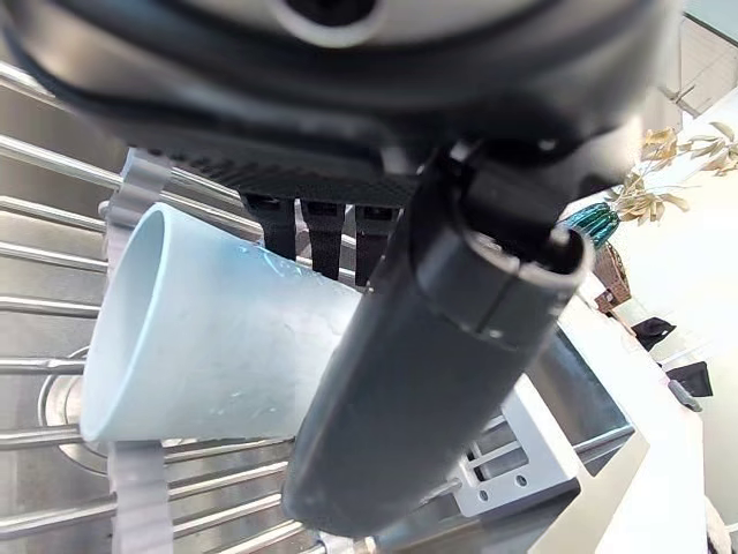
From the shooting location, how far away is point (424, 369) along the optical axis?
60mm

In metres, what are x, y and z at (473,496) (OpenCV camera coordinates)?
(0.067, 0.157, 0.266)

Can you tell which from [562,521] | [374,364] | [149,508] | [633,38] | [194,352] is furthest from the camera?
[562,521]

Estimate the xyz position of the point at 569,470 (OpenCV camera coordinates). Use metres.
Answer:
(0.123, 0.120, 0.232)

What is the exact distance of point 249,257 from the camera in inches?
4.36

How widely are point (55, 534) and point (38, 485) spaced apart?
0.069 ft

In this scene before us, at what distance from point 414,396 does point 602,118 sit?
52mm

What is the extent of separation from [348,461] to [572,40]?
3.06 inches

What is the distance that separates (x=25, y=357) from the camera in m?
0.147

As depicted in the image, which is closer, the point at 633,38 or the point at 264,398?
the point at 633,38

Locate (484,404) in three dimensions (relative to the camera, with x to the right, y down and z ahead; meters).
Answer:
(0.018, 0.021, 0.064)

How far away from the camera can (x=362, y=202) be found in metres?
0.080

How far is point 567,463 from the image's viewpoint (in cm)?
23.8

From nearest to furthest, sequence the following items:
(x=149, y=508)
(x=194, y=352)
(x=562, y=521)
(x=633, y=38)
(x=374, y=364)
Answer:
(x=633, y=38) < (x=374, y=364) < (x=194, y=352) < (x=149, y=508) < (x=562, y=521)

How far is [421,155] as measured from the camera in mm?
54

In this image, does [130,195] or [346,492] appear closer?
[346,492]

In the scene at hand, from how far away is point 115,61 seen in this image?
43 millimetres

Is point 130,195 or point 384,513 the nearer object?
point 384,513

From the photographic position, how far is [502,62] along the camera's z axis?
0.136 feet

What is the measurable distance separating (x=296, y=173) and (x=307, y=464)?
6.2 cm

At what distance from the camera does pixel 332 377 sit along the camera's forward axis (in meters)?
0.070

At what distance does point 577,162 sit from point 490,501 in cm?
27.1

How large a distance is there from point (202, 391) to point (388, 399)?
67mm
